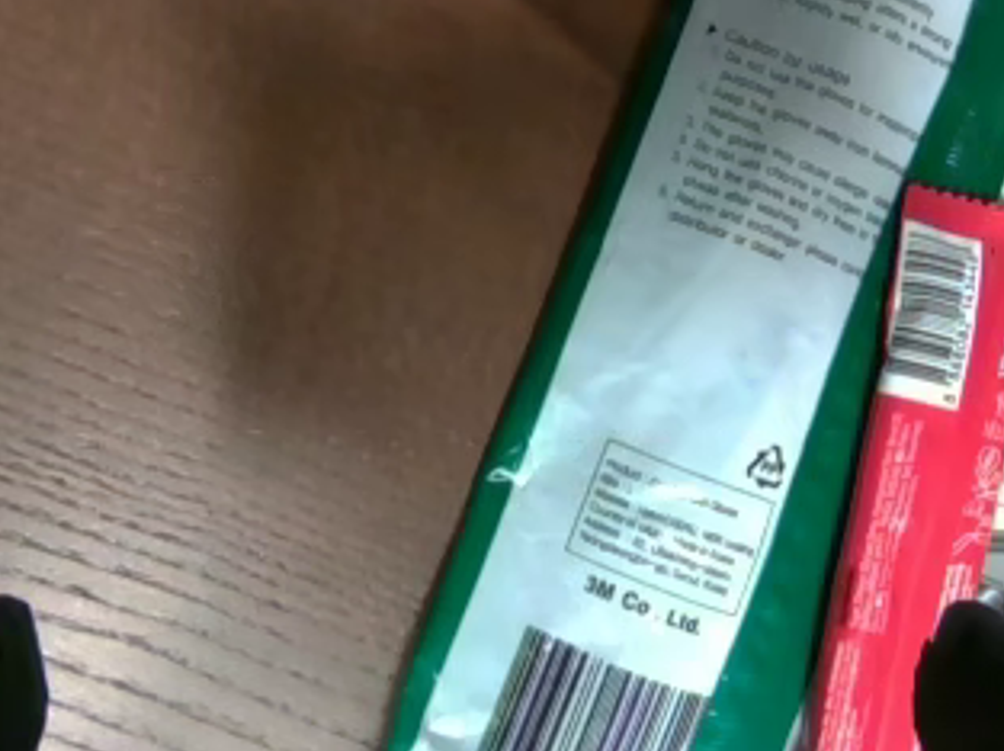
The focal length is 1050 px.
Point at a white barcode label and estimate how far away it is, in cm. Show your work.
Position in the image: (938, 255)
Endpoints: (920, 402), (944, 233)
Apparent size = sqrt((944 - 920)**2 + (402 - 233)**2) = 171 px
True size ~ 3.2 cm
Depth = focal length * true size / apparent size = 1050 * 3.2 / 171 = 19.6 cm
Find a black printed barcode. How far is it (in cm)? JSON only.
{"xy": [588, 733], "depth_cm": 19.1}
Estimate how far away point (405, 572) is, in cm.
19.9
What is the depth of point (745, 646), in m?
0.192
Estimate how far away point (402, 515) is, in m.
0.199
